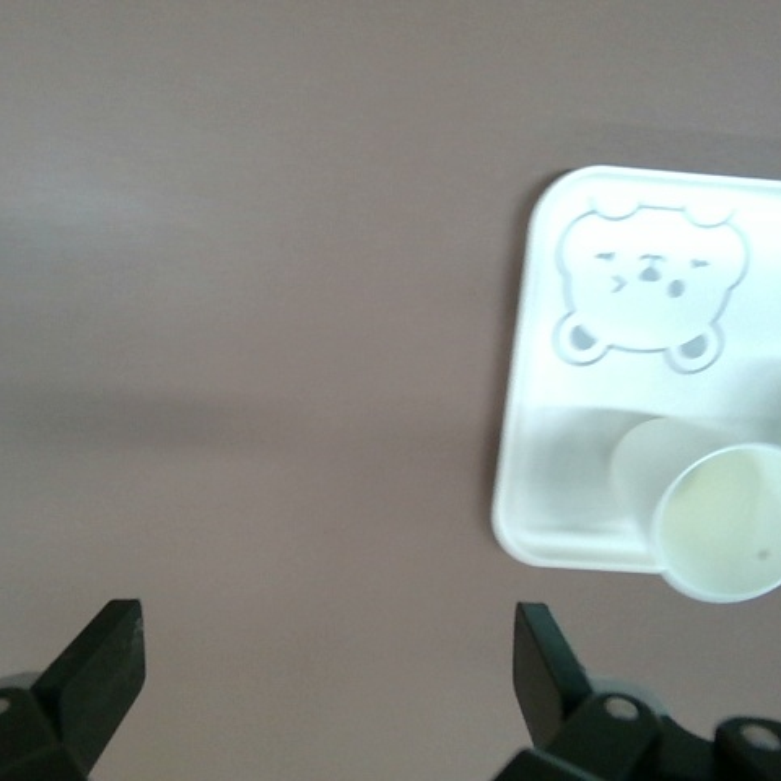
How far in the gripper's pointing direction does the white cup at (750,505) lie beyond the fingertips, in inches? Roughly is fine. 6 inches.
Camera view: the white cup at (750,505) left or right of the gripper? Right.
